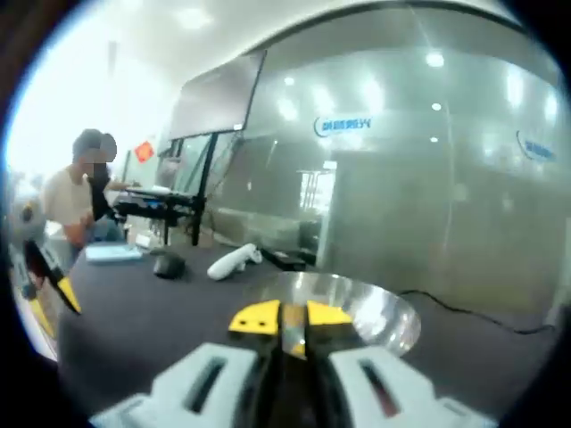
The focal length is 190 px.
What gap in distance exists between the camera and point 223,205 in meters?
1.112

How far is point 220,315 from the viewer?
0.258 metres

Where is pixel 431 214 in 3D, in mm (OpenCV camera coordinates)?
(407, -4, 442)

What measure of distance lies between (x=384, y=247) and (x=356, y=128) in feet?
1.407

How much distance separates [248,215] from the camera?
936 millimetres

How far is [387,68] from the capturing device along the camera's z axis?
1.698ft

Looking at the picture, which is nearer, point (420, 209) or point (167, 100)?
point (420, 209)

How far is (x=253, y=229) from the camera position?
2.971 ft

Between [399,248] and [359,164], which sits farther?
[359,164]

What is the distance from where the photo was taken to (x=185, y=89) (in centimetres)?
76.5

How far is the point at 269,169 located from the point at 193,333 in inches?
30.54

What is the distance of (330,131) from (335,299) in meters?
0.627

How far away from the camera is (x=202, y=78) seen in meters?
0.692

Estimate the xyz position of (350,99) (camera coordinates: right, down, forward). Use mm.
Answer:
(231, -469, 624)

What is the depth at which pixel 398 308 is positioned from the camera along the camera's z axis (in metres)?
0.196

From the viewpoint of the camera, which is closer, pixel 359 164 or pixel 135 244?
pixel 135 244

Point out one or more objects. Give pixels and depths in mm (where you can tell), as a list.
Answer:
- small pale candy (293, 337)
- bowl (366, 311): 227 mm
- person (76, 192)

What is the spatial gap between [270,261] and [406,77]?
86.8 centimetres
